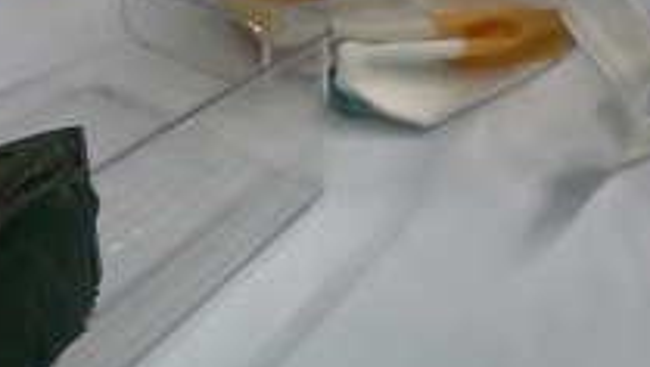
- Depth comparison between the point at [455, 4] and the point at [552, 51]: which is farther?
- It's the point at [552, 51].
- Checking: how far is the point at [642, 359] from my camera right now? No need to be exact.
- The depth is 23 cm.
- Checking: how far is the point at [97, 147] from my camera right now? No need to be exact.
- Maybe 32 cm.
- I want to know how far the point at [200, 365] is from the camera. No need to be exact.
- Maybe 23 cm.
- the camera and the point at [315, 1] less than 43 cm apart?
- yes
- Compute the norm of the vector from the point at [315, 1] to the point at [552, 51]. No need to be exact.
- I get 15 cm.
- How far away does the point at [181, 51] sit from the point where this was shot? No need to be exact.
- I'd estimate 40 cm.
